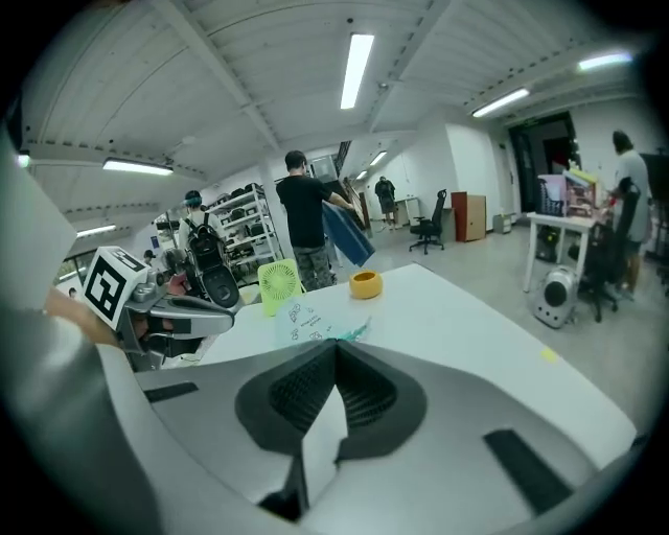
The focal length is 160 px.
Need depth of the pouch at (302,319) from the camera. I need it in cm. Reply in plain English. Seen from the camera, the pouch at (302,319) lies at a depth of 33.9 centimeters.
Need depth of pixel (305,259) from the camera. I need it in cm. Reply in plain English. Seen from the camera, pixel (305,259) lies at a depth of 159.2 centimeters.
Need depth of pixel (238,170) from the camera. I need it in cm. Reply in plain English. Seen from the camera, pixel (238,170) lies at a depth of 303.0 centimeters.
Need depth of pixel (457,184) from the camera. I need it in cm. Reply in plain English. Seen from the camera, pixel (457,184) lies at a depth of 245.0 centimeters.
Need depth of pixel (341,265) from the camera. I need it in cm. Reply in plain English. Seen from the camera, pixel (341,265) lies at a depth of 309.6 centimeters.
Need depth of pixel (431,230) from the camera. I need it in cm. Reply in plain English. Seen from the camera, pixel (431,230) lies at a depth of 264.8 centimeters.
